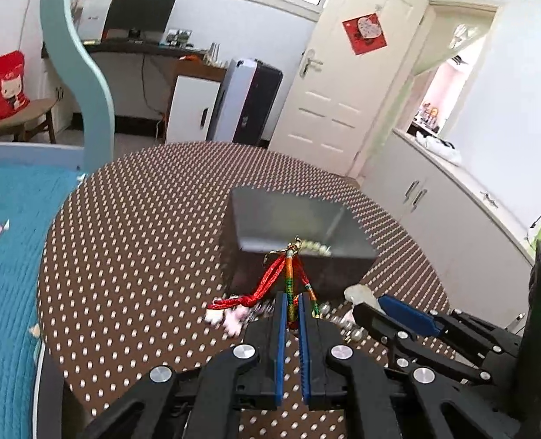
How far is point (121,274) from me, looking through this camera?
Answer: about 8.8 in
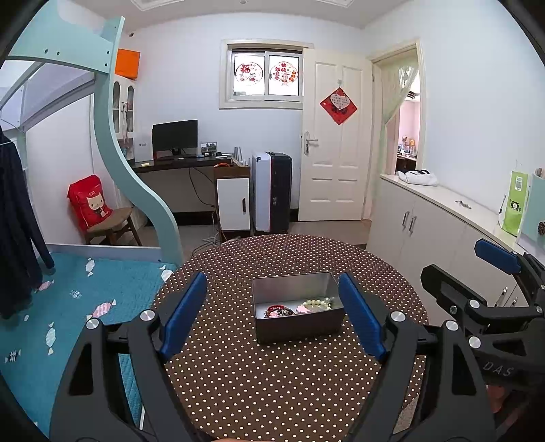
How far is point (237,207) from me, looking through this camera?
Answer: about 69.8 in
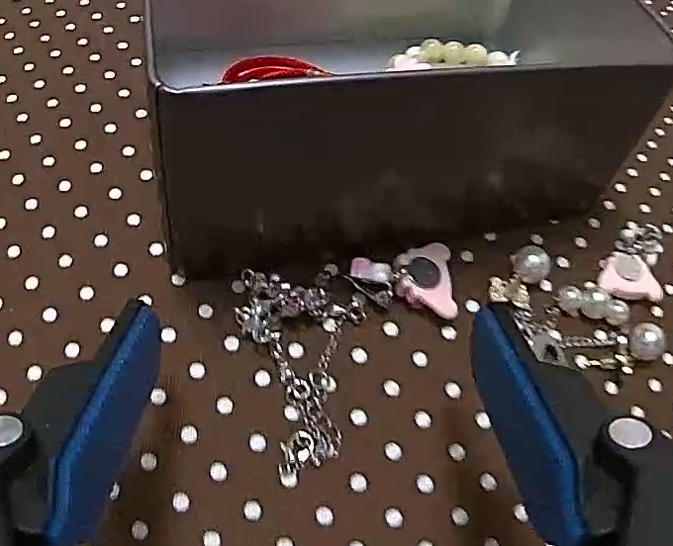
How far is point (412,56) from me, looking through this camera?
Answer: about 8.5 in
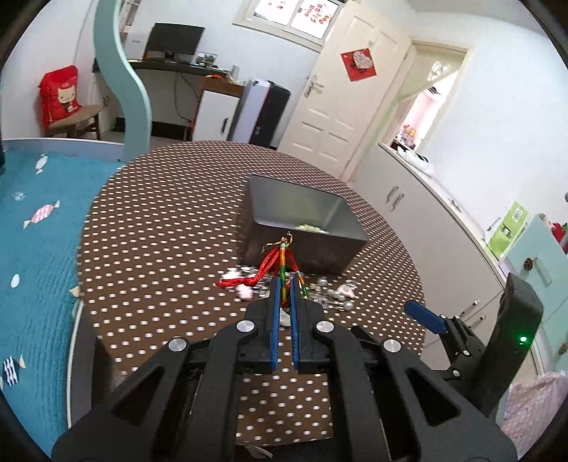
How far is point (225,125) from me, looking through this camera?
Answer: about 57.9 in
